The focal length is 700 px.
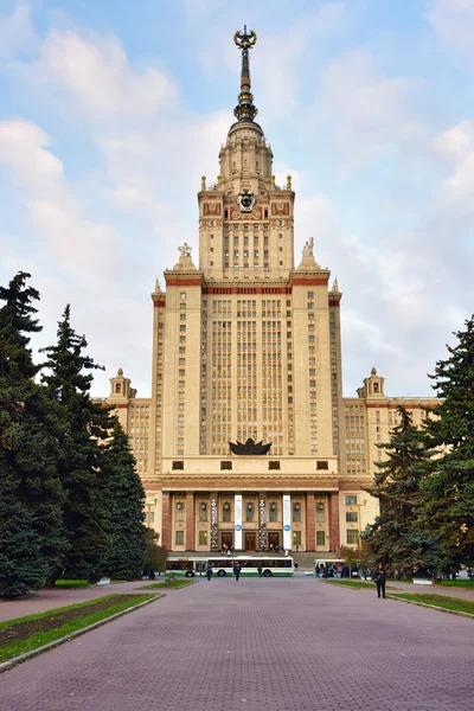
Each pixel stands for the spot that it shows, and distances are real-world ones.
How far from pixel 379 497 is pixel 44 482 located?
27.0 meters

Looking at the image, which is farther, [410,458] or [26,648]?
[410,458]

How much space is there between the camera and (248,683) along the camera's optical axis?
10977 millimetres

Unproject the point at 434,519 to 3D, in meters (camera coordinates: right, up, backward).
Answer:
(10.30, -8.57, -36.44)

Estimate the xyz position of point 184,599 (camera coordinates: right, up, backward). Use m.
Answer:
(-2.28, -10.55, -30.23)

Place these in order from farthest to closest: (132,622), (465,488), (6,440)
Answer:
(465,488), (6,440), (132,622)

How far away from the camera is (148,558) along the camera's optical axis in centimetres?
5875

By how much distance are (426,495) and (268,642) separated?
23.8 metres

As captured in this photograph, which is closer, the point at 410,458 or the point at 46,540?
the point at 46,540

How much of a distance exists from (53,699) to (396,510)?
136 ft

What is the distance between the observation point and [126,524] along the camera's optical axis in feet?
162

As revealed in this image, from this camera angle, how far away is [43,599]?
93.5ft

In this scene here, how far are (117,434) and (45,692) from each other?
42.5 m

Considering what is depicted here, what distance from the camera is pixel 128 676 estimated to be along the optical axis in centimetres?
1146

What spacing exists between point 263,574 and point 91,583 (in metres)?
27.1

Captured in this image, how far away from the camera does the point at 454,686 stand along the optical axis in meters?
10.7

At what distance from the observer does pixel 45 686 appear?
10.5 meters

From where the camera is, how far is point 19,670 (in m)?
11.8

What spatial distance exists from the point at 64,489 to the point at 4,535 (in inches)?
333

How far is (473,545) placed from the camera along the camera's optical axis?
3606 centimetres

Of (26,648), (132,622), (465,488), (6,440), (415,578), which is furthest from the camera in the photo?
(415,578)

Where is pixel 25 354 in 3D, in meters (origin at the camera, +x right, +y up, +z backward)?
(-9.46, 0.03, -31.22)

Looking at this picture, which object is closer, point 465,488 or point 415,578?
point 465,488
